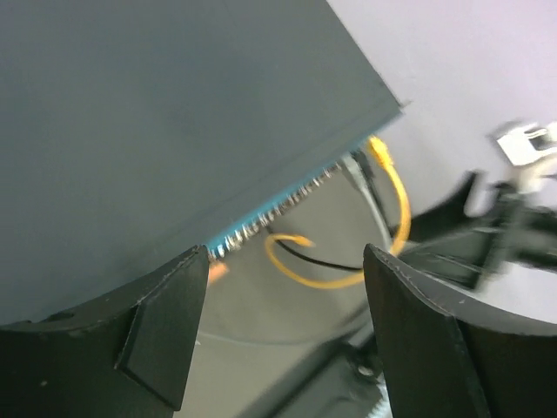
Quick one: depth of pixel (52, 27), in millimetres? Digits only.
191
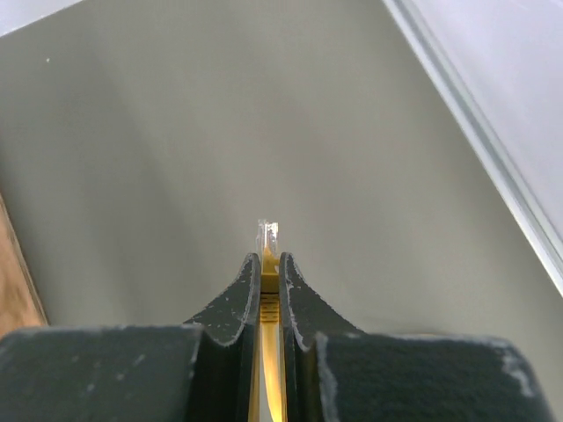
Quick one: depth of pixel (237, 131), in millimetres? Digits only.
383
